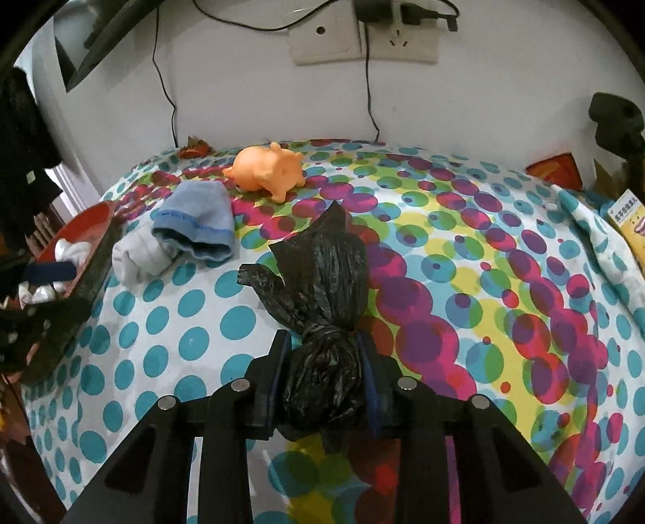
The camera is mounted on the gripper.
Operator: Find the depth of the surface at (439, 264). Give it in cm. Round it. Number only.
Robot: 15
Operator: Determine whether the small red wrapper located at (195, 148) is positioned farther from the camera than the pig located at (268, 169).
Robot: Yes
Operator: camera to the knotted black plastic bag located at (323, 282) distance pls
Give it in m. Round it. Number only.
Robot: 0.12
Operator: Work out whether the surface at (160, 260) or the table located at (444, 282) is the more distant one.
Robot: surface at (160, 260)
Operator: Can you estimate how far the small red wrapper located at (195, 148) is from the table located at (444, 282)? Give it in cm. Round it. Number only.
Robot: 43
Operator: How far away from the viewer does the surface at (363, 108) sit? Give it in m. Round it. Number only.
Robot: 0.26
